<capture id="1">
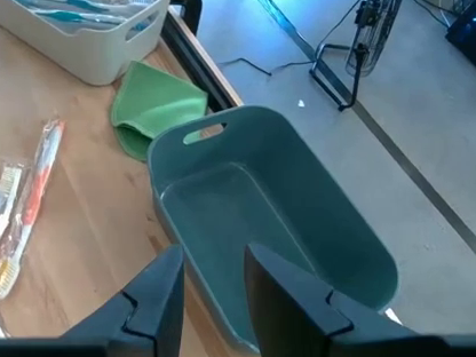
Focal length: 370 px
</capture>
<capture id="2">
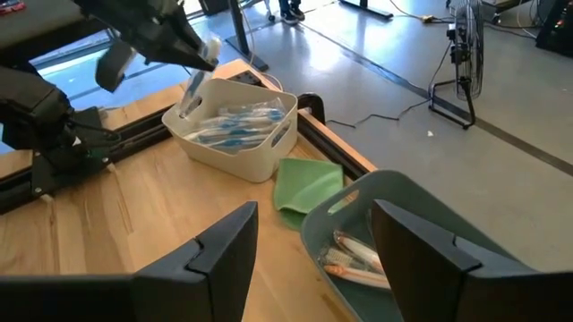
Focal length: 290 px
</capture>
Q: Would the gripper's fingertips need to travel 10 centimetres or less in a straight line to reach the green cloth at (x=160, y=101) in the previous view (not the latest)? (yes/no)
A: no
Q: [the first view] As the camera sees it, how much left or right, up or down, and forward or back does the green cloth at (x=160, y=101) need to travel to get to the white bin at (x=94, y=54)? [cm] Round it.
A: 7 centimetres to the left / 4 centimetres up / 3 centimetres back
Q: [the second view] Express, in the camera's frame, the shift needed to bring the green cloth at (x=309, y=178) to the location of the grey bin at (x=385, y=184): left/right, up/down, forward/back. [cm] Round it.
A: 9 centimetres to the right / 0 centimetres down / 8 centimetres back
